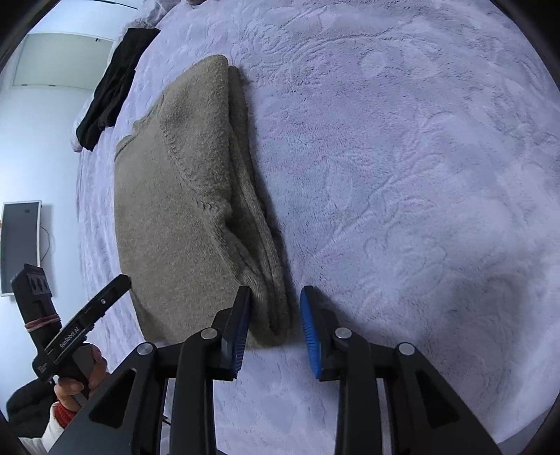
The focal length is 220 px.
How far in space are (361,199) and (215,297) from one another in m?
0.11

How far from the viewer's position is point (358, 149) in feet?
0.36

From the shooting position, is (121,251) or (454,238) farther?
(121,251)

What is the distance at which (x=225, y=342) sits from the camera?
7.5 centimetres

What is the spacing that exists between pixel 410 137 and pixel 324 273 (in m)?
0.09

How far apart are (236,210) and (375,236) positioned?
0.08 meters

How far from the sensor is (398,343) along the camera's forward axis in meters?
0.09

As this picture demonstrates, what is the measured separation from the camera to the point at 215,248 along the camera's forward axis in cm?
13.4

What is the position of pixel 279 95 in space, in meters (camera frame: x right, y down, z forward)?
(0.003, -0.108, 0.136)

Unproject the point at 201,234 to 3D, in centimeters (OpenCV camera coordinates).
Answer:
(-5.1, -0.3, 14.2)

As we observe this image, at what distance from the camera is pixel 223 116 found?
0.443ft

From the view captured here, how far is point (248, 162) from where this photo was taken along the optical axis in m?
0.14

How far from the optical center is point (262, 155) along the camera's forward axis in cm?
14.4

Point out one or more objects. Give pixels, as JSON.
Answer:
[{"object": "screen", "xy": [19, 245]}]

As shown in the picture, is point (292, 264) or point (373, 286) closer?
point (373, 286)

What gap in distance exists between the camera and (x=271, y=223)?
14.0 centimetres

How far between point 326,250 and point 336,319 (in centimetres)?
4.2

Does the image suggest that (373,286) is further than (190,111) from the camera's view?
No
